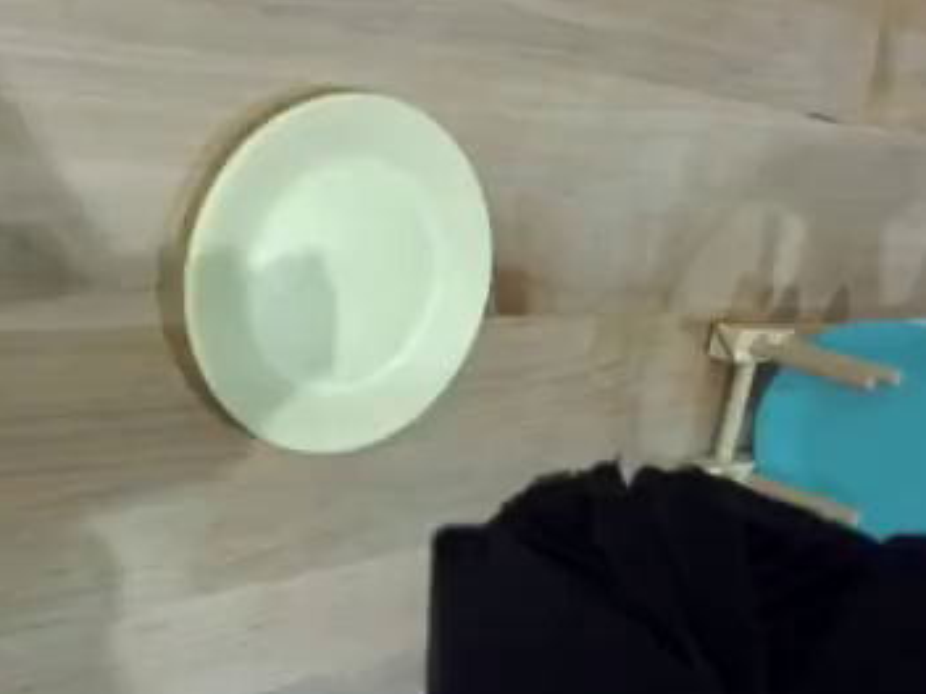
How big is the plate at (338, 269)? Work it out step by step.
Physical span ≈ 11.6 cm
Opposite edges: (250, 436), (407, 103)
Span in the image = √((407 − 250)² + (436 − 103)²) = 368 px
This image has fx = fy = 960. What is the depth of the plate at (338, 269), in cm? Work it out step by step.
Distance from the camera = focal length × physical span ÷ span in the image = 960 × 11.6 ÷ 368 = 30.3 cm
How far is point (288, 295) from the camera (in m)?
0.299
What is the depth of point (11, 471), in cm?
26.6
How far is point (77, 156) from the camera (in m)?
0.251
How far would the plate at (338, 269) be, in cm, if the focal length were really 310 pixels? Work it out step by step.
Distance from the camera = focal length × physical span ÷ span in the image = 310 × 11.6 ÷ 368 = 9.8 cm
